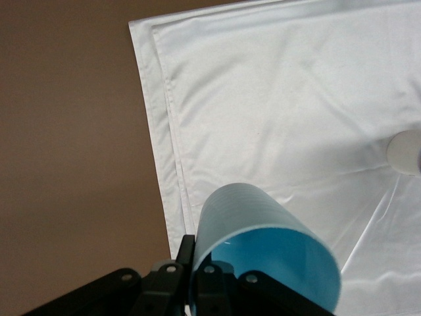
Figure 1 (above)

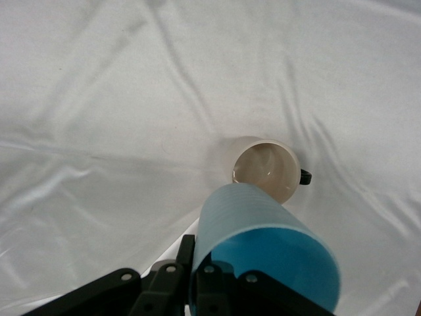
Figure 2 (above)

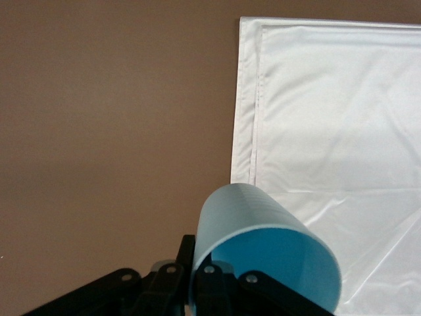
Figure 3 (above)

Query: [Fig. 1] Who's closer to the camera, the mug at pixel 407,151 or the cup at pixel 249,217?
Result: The cup
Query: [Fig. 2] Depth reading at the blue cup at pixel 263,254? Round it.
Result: 8in
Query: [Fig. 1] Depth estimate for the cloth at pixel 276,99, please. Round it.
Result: 20in
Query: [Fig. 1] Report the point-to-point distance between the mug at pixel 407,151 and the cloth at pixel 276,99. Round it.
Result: 10in
